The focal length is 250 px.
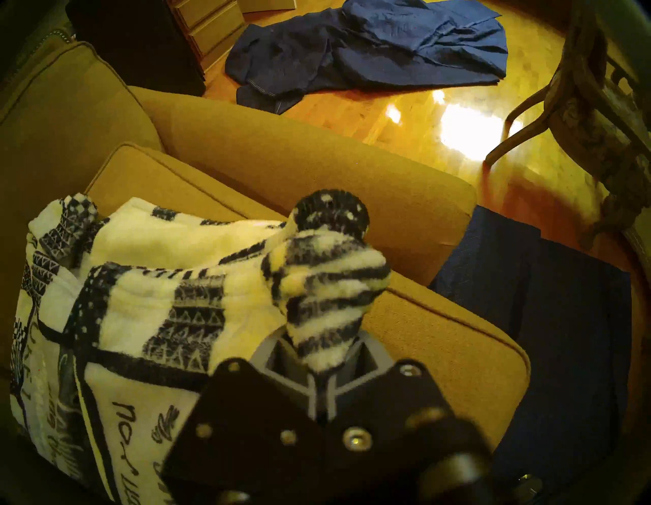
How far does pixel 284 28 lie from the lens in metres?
1.489

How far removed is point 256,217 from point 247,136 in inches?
6.86

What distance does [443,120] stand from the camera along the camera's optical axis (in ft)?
3.738

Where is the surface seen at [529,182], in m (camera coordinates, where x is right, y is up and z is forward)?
(0.948, 0.309, 0.991)

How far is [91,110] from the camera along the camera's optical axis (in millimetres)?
333

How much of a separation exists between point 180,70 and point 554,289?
2.135 meters

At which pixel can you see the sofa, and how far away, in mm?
(317, 169), 361 mm

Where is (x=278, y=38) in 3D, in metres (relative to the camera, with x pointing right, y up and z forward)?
(-0.284, 1.405, 1.451)

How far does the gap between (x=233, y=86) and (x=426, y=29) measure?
1271 mm

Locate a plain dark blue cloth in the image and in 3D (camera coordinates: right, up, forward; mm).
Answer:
(369, 53), at (286, 1151, 1306)

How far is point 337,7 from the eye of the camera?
1.628 meters

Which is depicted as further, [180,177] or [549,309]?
[549,309]

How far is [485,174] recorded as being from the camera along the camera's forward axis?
1.026 m

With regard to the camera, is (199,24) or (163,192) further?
(199,24)

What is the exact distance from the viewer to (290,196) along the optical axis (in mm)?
381

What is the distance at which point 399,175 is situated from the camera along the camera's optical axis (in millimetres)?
335

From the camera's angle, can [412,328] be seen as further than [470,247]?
No

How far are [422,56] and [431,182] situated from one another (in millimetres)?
1446

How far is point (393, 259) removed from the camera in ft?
1.157

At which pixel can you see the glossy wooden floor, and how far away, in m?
(440, 123), 1.135 m
